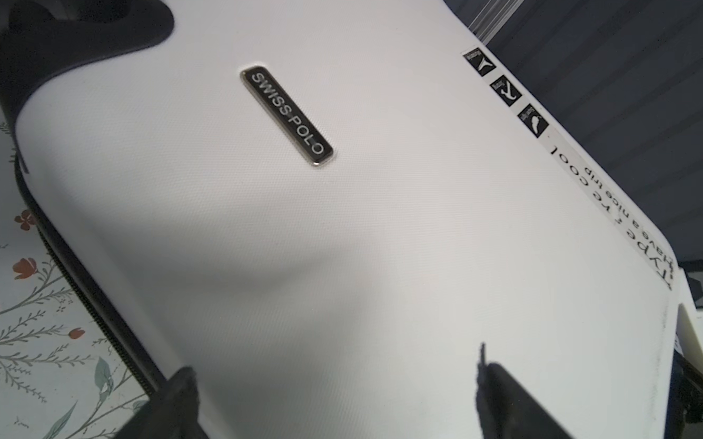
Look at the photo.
**Question:** Find the distance between the spot at pixel (445, 128) and the spot at pixel (141, 42). I need it in meters. Roughly is fine. Leave out the unit.
**Answer:** 0.17

**Question:** For my depth test, please say which of the spot at pixel (91, 80) and the spot at pixel (445, 128) is the farther object.
**Answer:** spot at pixel (445, 128)

**Question:** How much farther away does the spot at pixel (474, 116) sit than the spot at pixel (347, 400) in meters? Roughly is fine. Leave out the unit.
**Answer:** 0.09

**Question:** Quick one: depth of the spot at pixel (107, 321) in meters? Roughly is fine. Leave out the unit.
**Answer:** 0.15

